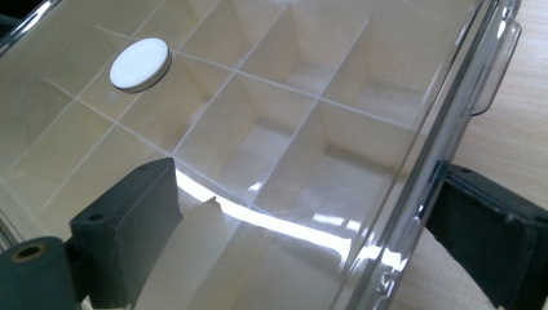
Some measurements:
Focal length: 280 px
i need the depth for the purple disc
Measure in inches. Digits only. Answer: No purple disc in this image
